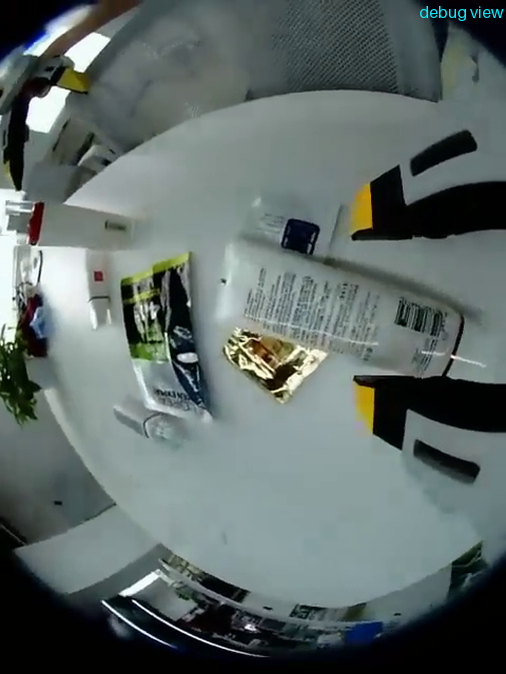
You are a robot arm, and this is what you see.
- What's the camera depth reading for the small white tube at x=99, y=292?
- 24.1cm.
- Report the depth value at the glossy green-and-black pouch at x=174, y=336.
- 19.5cm.
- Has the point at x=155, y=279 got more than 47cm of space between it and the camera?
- No.
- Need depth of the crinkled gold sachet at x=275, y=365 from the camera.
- 15.8cm.
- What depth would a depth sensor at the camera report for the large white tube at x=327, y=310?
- 11.5cm.
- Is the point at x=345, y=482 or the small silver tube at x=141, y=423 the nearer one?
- The point at x=345, y=482.
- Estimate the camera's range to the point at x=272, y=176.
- 14.6cm.
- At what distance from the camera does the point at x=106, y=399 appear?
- 30.2cm.
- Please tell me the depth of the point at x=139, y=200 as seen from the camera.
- 21.5cm.
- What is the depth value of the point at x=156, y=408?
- 22.7cm.
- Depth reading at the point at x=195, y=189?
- 17.7cm.
